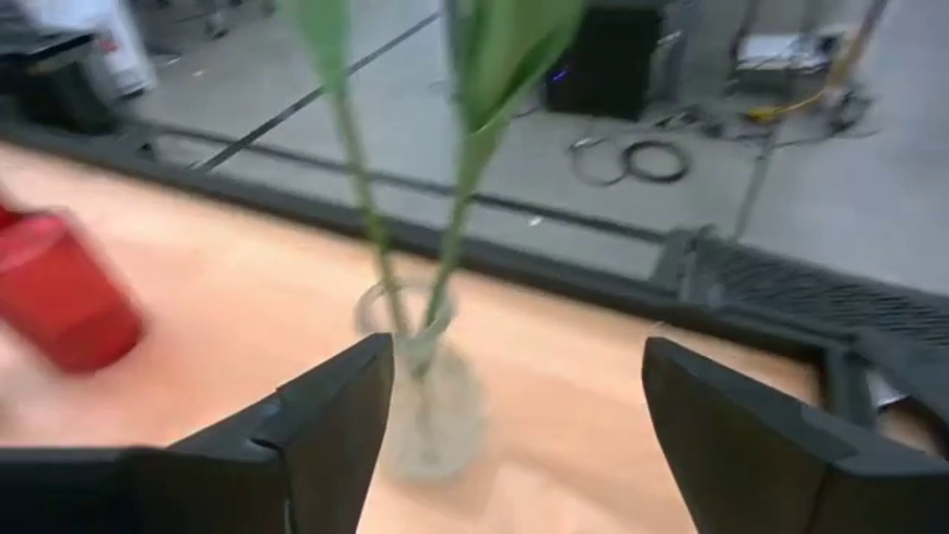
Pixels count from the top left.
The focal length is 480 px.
If they were exactly equal in size, which would fill less of the frame: the stem at <341, 97> or the red vase at <67, 309>?
a. the stem
b. the red vase
=> b
First claim: the red vase at <67, 309> is nearer the camera than the stem at <341, 97>. Second claim: the stem at <341, 97> is nearer the camera than the red vase at <67, 309>. Which is true, the first claim or the second claim?
a. the first claim
b. the second claim
=> b
If the red vase at <67, 309> were pushed sideways until it fit snugly against the stem at <341, 97>, which way would it travel in the photo, left or right?
a. right
b. left
=> a
Which of the image's two halves, right or left, should you print if you want the red vase at <67, 309> in the print?
a. left
b. right
=> a
